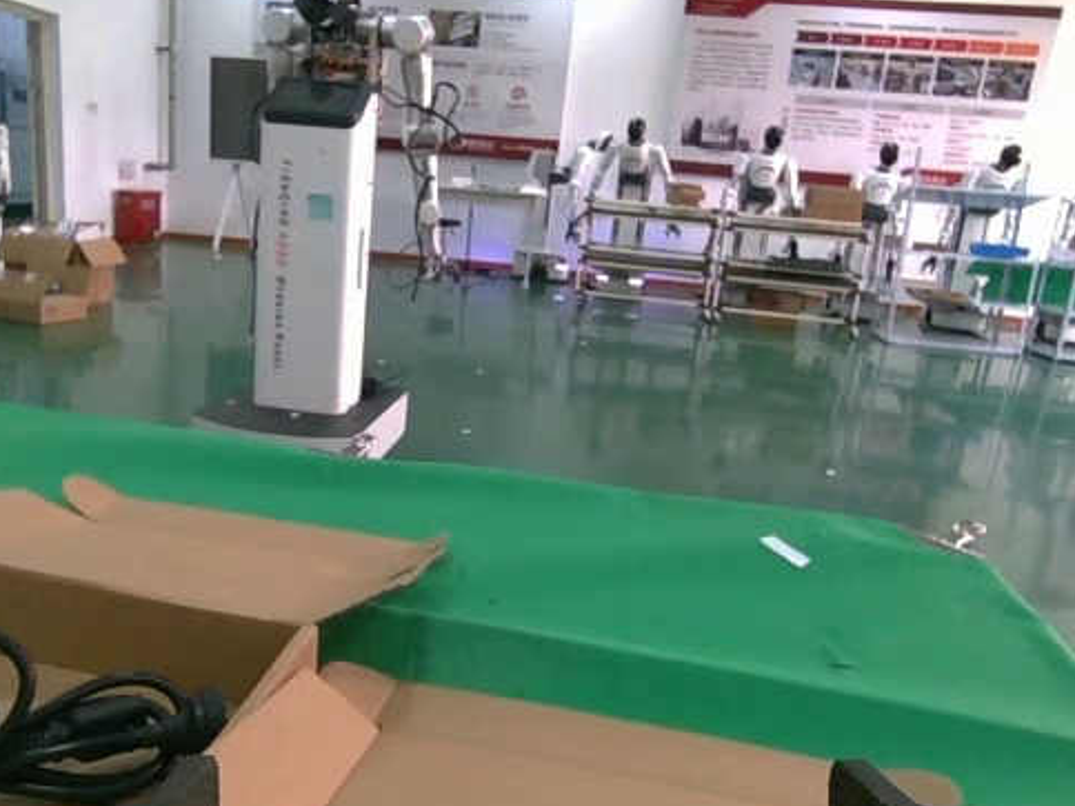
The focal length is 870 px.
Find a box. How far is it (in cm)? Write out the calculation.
Location: (825, 203)
Edge pixels: (806, 200), (861, 206)
Size in pixels = sqrt((861 - 806)^2 + (206 - 200)^2) = 55 px
Real size: about 35.8 cm
Depth = focal length * real size / size in pixels = 870 * 35.8 / 55 = 566.3 cm
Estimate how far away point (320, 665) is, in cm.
47.3
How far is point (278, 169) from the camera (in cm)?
245.2
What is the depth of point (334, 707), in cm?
40.3
